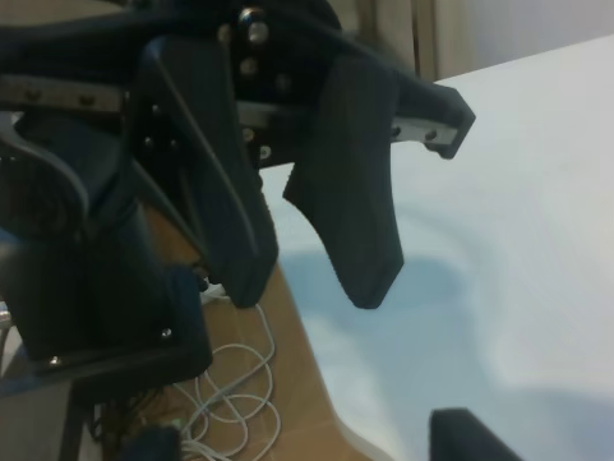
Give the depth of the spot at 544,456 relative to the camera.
Estimated at 415 mm.
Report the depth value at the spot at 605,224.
568 mm, roughly.
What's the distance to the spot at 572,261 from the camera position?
Its depth is about 538 mm.
